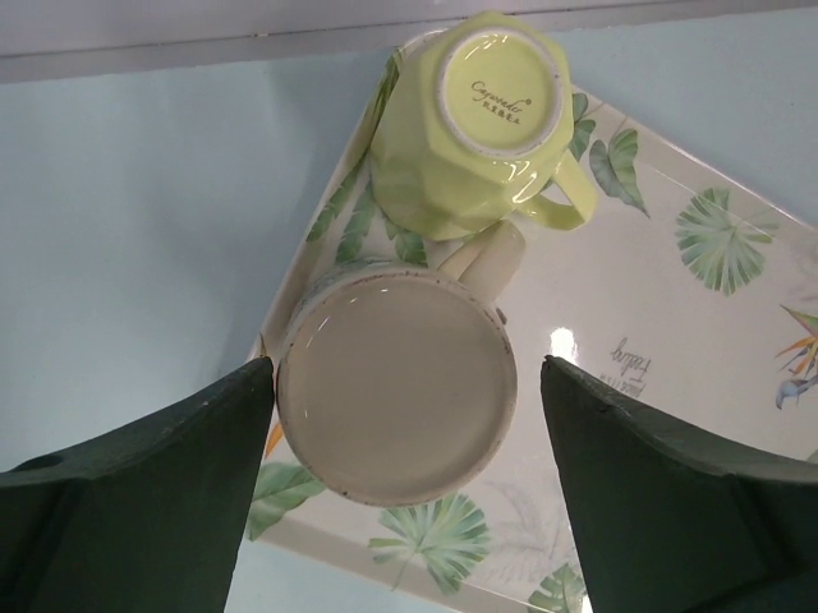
1. Splitting the image down the middle, would the right piece hold less or more of the tray at <665, 332> than the left piece?
More.
2. Trimming one side off the image so that the tray at <665, 332> stays in, which side goes, the right or left?
Left.
